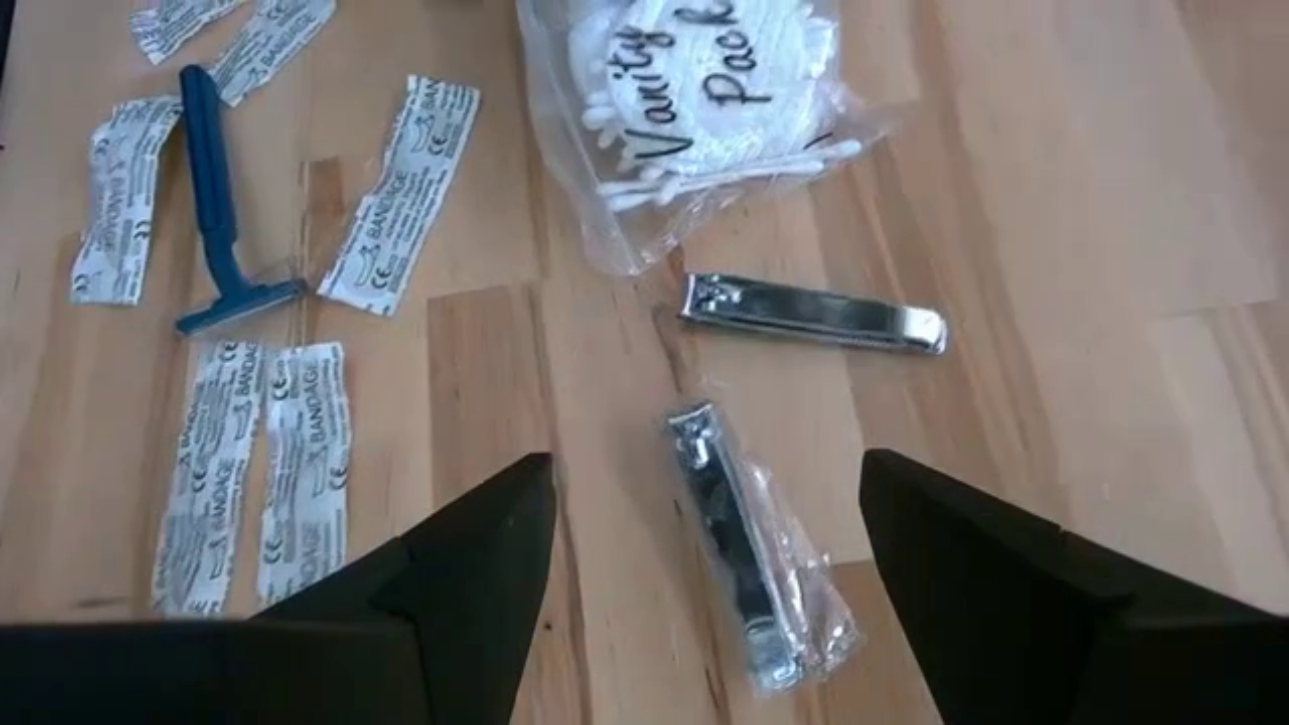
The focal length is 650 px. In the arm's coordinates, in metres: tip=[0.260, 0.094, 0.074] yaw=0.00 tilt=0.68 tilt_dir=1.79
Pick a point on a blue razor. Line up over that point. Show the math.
Blue razor: at (248, 299)
Spot straight below the gripper: (743, 508)
Offset right in the picture: about -0.160 m
Offset up in the picture: about 0.067 m
Picture right, in the arm's axes = (cos(yaw), sin(yaw)) = (cos(0.00), sin(0.00)) = (1.000, 0.000)
Picture up, in the arm's axes = (-sin(yaw), cos(yaw)) = (0.000, 1.000)
Move = offset right * picture right + offset up * picture up = -0.160 * (1.000, 0.000) + 0.067 * (0.000, 1.000) = (-0.160, 0.067) m
New position = tip + move = (0.260, 0.094) + (-0.160, 0.067) = (0.100, 0.161) m
Length of the move = sqrt((-0.160)^2 + 0.067^2) = 0.173 m
Lined up before moving (within 0.02 m)? 0.173 >= 0.02, so no
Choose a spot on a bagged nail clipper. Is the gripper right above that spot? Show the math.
Bagged nail clipper: at (802, 637)
Spot straight below the gripper: (743, 508)
Offset right in the picture: about 0.014 m
Offset up in the picture: about -0.034 m
Picture right, in the arm's axes = (cos(yaw), sin(yaw)) = (cos(0.00), sin(0.00)) = (1.000, 0.000)
Picture up, in the arm's axes = (-sin(yaw), cos(yaw)) = (0.000, 1.000)
Move = offset right * picture right + offset up * picture up = 0.014 * (1.000, 0.000) + (-0.034) * (0.000, 1.000) = (0.014, -0.034) m
New position = tip + move = (0.260, 0.094) + (0.014, -0.034) = (0.274, 0.060) m
Length of the move = sqrt(0.014^2 + (-0.034)^2) = 0.037 m
Lined up (within 0.02 m)? 0.037 >= 0.02, so no
